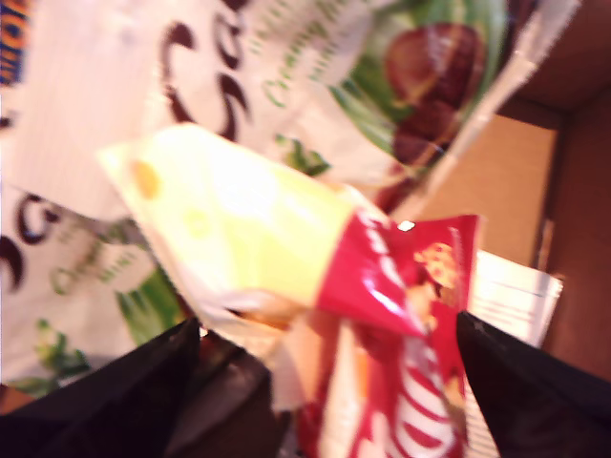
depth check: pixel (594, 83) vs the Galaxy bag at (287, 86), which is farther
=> Pixel (594, 83).
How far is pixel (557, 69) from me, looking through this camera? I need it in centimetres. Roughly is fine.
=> 17 cm.
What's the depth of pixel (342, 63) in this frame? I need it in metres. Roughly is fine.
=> 0.11 m.
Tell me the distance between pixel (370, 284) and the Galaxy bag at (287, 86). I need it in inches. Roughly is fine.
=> 2 in.
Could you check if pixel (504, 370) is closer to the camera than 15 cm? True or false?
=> True.
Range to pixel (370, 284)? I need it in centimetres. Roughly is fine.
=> 9 cm.
